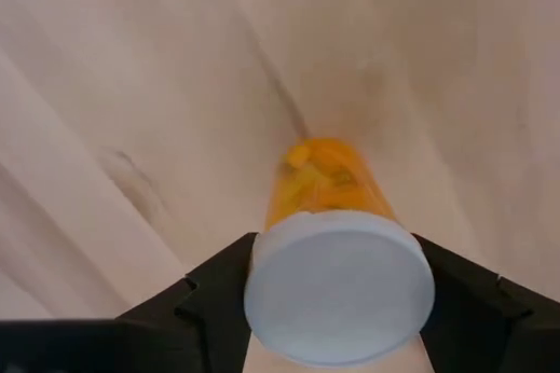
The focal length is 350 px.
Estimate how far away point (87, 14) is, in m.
0.138
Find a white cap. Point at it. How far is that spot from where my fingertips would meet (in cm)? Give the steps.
Where the fingertips would meet: pixel (336, 245), depth ≈ 10.9 cm
White cap: pixel (339, 293), depth ≈ 7.6 cm
Forward = object depth − fingertip depth = 7.6 − 10.9 = -3.3 cm
Right of the fingertips ≈ -0.2 cm
Down from the fingertips ≈ 0.5 cm
Total distance = √(forward² + right² + down²) = √((-3.3)² + (-0.2)² + 0.5²) = 3.3 cm
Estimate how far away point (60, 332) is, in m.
0.034
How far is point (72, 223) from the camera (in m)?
0.178
